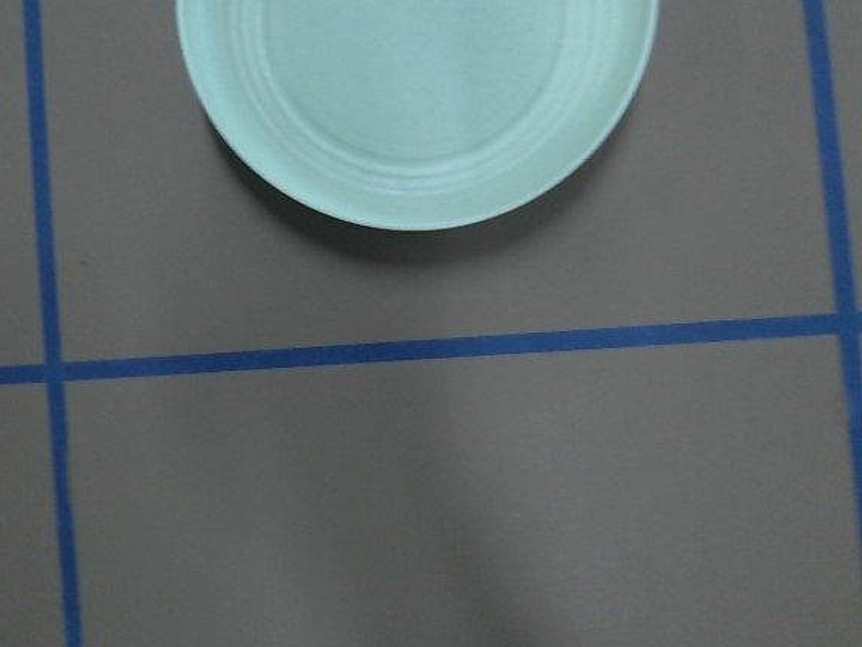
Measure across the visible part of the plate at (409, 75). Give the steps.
Actual span ≈ 21.9 cm
Edge pixels: (191, 77), (640, 77)
Apparent span = 640 − 191 = 449 px
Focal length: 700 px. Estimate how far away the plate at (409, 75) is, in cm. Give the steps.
Distance = focal length × actual span / apparent span = 700 × 21.9 / 449 = 34.1 cm
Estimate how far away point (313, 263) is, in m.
0.372
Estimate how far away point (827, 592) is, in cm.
34.4
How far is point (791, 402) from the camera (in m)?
0.346
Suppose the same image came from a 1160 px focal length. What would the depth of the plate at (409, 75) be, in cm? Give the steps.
Distance = focal length × actual span / apparent span = 1160 × 21.9 / 449 = 56.6 cm
